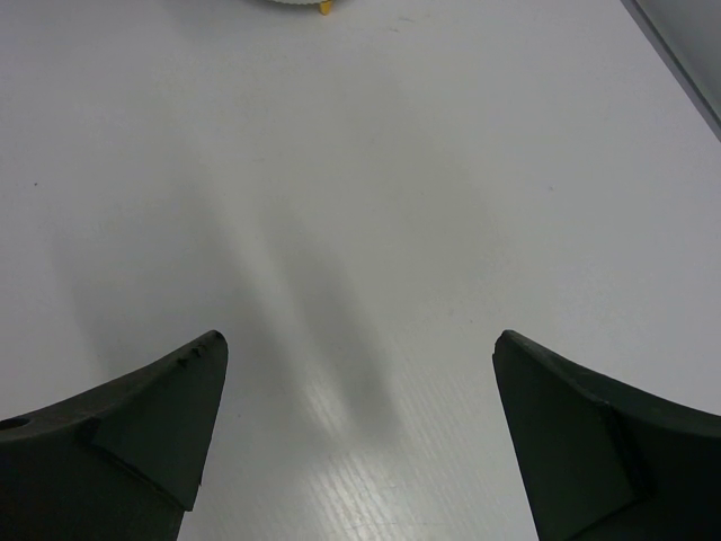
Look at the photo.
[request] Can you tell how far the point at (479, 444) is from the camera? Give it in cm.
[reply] I'd say 27.6cm.
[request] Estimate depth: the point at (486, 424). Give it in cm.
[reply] Close to 28.0cm.
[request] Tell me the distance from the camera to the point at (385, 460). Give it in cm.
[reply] About 26.3cm.
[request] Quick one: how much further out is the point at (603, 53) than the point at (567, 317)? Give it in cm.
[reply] The point at (603, 53) is farther by 7.3cm.
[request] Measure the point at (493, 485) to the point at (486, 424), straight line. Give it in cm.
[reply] About 3.6cm apart.
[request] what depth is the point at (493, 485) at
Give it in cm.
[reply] It's roughly 27.1cm from the lens.
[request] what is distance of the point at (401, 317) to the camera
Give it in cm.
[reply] I'd say 28.8cm.
